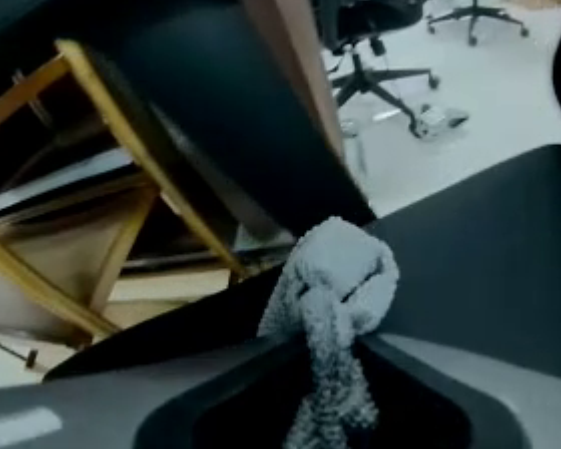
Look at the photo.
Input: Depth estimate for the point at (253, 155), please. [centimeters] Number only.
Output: 15.1
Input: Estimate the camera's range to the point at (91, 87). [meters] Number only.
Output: 0.333
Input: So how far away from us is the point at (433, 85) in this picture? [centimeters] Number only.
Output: 122.6
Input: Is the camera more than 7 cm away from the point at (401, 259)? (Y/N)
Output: Y
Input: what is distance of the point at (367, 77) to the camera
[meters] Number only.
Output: 1.083
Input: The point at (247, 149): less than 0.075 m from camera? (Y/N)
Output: N
